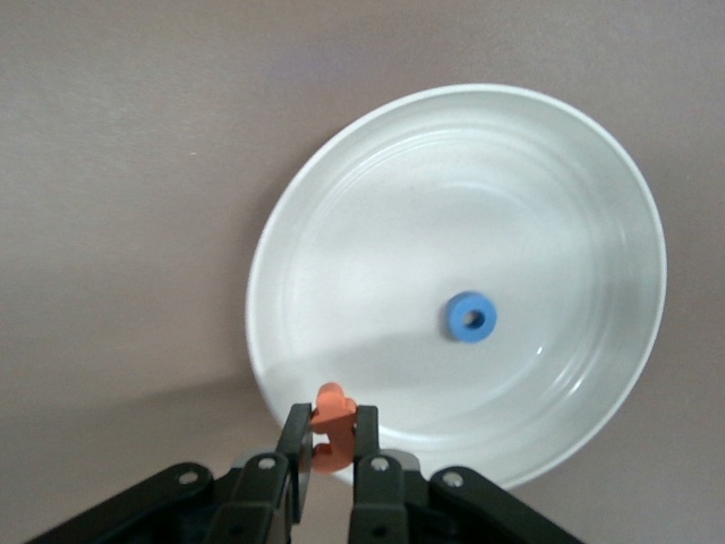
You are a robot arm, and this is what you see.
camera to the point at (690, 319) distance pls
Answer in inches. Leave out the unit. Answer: 9.8
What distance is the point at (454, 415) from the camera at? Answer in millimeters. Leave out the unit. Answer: 234
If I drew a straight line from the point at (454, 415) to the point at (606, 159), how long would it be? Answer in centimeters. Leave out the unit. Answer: 14.7
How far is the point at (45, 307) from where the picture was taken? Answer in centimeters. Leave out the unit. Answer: 20.0
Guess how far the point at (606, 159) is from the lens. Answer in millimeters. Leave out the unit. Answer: 200
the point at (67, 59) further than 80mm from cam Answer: Yes.
